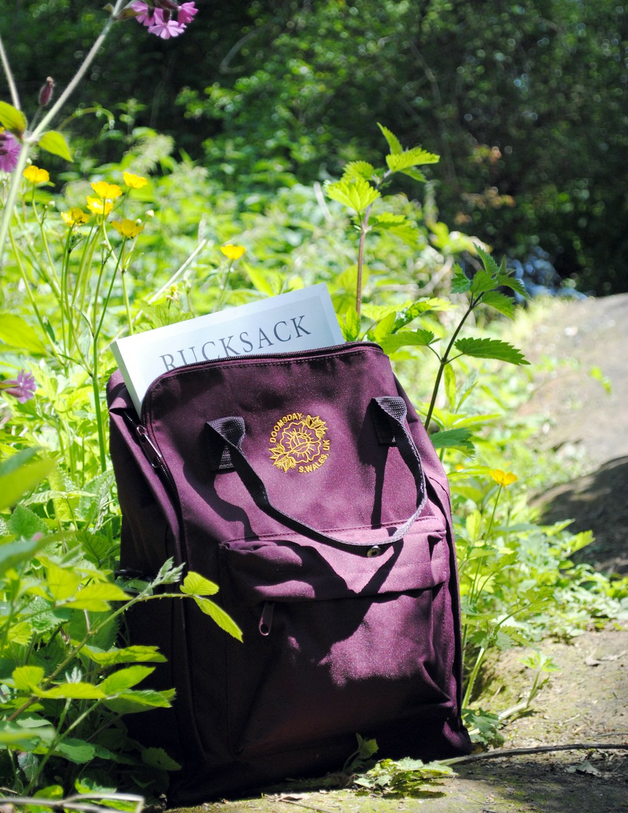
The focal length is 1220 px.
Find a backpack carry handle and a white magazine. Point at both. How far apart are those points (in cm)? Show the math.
Backpack carry handle: at (259, 492), depth ≈ 106.9 cm
White magazine: at (230, 337), depth ≈ 119.5 cm
Gap across the image ≈ 14.8 cm
Depth gap = 119.5 − 106.9 = 12.6 cm
Total distance = √(gap across the image² + depth gap²) = √(14.8² + 12.6²) = 19.4 cm
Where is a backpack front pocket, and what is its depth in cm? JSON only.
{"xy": [334, 638], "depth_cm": 107.6}
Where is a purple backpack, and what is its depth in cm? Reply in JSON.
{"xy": [290, 565], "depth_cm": 106.3}
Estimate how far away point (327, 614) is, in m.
1.077
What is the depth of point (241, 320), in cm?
120.4
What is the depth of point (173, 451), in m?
1.090
